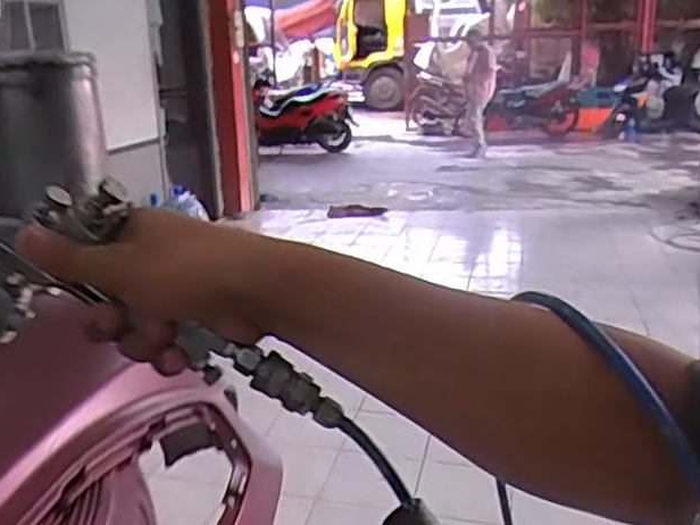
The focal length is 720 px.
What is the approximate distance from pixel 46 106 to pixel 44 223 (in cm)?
7.7

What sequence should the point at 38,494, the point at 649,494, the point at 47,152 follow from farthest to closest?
the point at 38,494 → the point at 47,152 → the point at 649,494

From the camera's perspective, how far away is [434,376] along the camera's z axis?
37.5 cm

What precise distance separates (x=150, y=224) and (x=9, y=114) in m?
0.122

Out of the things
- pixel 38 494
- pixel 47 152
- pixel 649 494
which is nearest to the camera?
pixel 649 494

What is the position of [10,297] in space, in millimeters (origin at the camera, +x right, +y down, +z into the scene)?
(-196, 20, 410)

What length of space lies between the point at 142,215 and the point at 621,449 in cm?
27.2

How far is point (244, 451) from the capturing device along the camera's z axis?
0.841 m

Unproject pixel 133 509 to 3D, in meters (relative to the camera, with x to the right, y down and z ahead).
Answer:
(-0.194, 0.221, 0.639)

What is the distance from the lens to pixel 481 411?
376 millimetres

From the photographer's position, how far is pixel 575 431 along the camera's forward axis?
0.367 meters

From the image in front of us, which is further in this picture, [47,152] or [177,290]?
[47,152]

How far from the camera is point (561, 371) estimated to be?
1.214ft

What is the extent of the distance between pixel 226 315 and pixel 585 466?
0.198 m

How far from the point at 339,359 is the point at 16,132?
23.5 centimetres

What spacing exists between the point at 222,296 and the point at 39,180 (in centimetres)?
15.3

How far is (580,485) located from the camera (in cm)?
37.3

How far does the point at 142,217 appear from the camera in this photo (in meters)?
0.384

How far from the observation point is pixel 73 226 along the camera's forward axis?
0.380 m

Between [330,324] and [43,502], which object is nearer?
[330,324]

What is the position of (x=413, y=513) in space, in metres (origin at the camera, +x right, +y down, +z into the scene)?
(0.035, 0.139, 0.404)

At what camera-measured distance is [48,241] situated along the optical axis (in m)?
0.367

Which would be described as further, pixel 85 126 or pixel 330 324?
pixel 85 126
